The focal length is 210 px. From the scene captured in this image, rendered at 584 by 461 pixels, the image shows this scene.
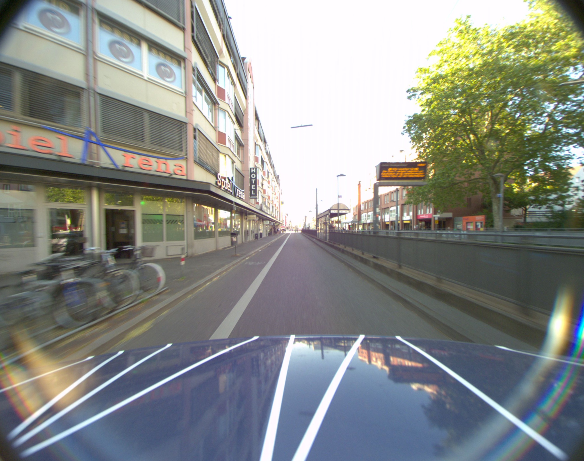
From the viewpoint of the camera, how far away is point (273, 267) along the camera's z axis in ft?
28.9

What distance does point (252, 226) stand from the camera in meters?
24.7

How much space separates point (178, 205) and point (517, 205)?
39.9m

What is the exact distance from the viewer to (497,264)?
8.83 feet

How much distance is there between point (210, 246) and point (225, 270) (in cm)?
517

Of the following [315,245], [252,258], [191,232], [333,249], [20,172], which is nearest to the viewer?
[20,172]

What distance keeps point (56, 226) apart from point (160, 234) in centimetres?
306

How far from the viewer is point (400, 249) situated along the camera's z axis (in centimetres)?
512

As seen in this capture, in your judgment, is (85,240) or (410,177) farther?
(85,240)

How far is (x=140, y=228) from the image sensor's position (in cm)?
870

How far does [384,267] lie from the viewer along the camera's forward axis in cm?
621

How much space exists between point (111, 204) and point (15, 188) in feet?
7.36

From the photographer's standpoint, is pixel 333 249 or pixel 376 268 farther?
pixel 333 249

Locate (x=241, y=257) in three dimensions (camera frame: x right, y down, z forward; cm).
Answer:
(-283, 135, 1128)

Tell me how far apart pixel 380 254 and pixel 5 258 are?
1156 cm

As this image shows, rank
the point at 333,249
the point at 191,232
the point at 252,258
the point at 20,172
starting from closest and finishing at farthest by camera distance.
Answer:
1. the point at 20,172
2. the point at 191,232
3. the point at 252,258
4. the point at 333,249

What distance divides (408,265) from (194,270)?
23.7ft

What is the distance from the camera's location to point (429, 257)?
4.03 m

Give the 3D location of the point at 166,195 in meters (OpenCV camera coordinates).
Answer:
(-5.37, -1.59, 8.68)

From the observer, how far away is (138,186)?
25.5ft

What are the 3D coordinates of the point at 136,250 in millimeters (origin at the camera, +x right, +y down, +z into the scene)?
(-6558, 751, 8600)

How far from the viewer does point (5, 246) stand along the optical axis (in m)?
6.31

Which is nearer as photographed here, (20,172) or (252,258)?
(20,172)
